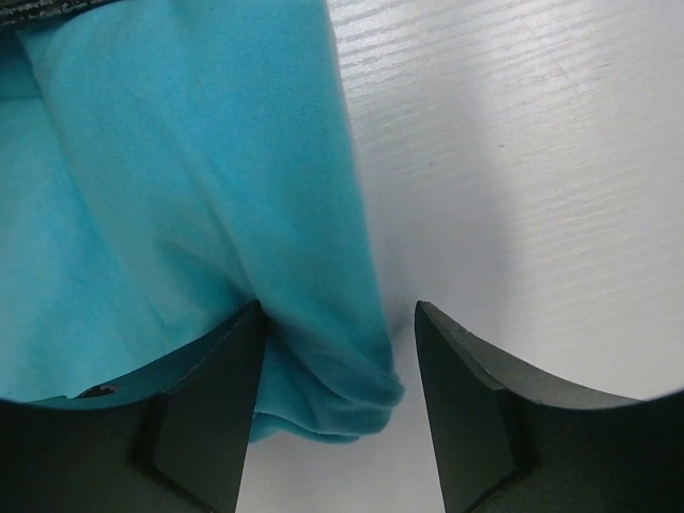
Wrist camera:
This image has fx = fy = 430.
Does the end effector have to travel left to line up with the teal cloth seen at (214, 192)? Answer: Yes.
